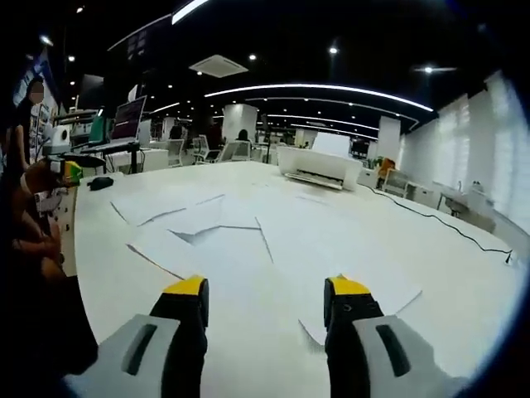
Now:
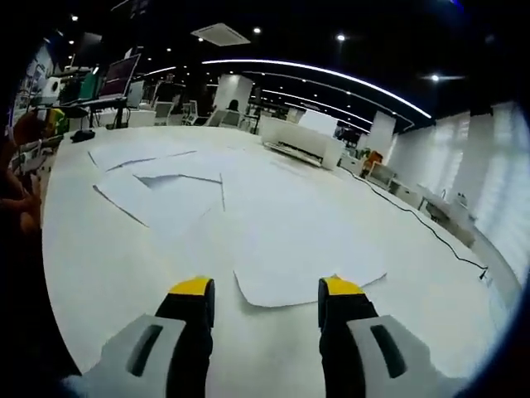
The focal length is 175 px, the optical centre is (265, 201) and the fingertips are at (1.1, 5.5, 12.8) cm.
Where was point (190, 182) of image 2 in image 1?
[229, 232]
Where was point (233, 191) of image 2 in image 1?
[273, 235]
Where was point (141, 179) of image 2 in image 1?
[178, 234]
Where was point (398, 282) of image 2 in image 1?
[432, 296]
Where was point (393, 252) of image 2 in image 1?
[424, 267]
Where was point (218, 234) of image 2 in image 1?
[273, 285]
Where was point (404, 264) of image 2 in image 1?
[435, 277]
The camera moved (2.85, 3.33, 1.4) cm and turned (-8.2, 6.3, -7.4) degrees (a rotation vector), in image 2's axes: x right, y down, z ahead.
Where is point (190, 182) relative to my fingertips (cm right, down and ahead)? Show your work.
In image 1: (229, 232)
Lens distortion: too large to triangulate
Depth by eye ≈ 27.0 cm
Right of the camera ≈ -12.4 cm
Down from the camera ≈ -3.3 cm
From the fingertips = (right, down, depth) − fingertips = (-12.4, -3.3, 27.0) − (1.1, 5.5, 12.8) = (-13.5, -8.8, 14.2) cm
Would closing now pinch that exact spot? no
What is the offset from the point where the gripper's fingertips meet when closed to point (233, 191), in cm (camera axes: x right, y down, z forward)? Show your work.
In image 1: (273, 235)
Lens distortion: small
Corrected for the turn = (273, 235) rotated by (8.2, -6.3, 7.4) degrees = (251, 209)
Shift in x = 251 − 233 = 18 px
Pixels from centre = 251 − 265 = -14 px
Depth = (focal length × move right − pixels from centre × move ahead) / shift = (175 × 2.85 − (-14) × 1.4) / 18 = (498.75 − (-19.6)) / 18 = 518.35 / 18 = 28.8 cm
Right of the camera = (x − centre x) × depth / focal length = (233 − 265) × 28.8 / 175 = -5.3 cm
Down from the camera = (y − centre y) × depth / focal length = (191 − 201) × 28.8 / 175 = -1.6 cm
From the fingertips = (right, down, depth) − fingertips = (-5.3, -1.6, 28.8) − (1.1, 5.5, 12.8) = (-6.4, -7.1, 16.0) cm
Would closing now pinch that exact spot? no
